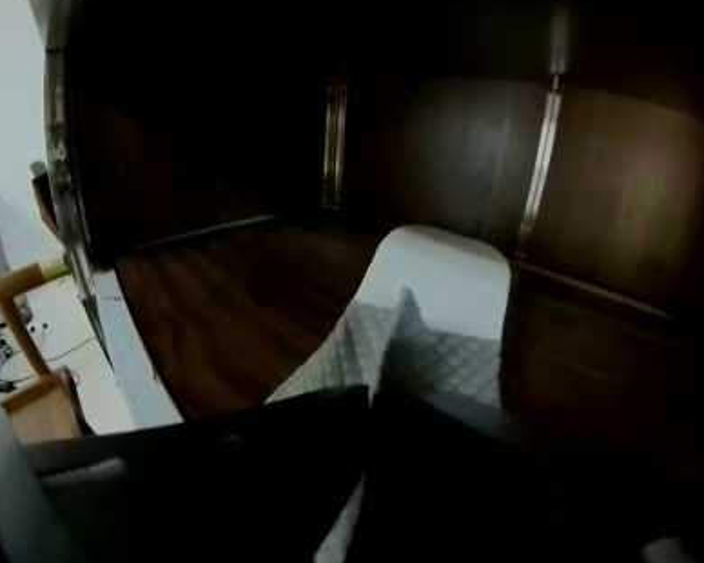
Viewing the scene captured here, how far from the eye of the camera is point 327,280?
264 millimetres

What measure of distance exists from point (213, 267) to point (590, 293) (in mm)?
434

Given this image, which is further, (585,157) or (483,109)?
(483,109)

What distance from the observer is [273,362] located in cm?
16.7

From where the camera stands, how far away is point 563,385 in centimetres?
14.9

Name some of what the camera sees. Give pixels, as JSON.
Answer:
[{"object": "slipper", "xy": [421, 318]}, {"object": "shelf", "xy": [222, 311]}]

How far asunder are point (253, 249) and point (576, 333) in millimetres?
349

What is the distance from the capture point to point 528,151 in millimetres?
285

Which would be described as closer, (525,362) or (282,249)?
(525,362)

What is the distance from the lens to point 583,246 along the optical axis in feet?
0.92

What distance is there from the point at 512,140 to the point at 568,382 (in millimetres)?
299

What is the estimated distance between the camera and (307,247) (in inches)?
13.10

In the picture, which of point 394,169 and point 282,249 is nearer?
point 282,249

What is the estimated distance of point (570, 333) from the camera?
0.20 m

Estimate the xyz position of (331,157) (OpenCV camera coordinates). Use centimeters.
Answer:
(-4.4, -24.0, 49.9)

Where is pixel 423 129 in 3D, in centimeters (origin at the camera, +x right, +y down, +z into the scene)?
(10.8, -23.1, 37.1)

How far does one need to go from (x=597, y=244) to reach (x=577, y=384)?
0.752ft

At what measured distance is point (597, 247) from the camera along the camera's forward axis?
0.882ft
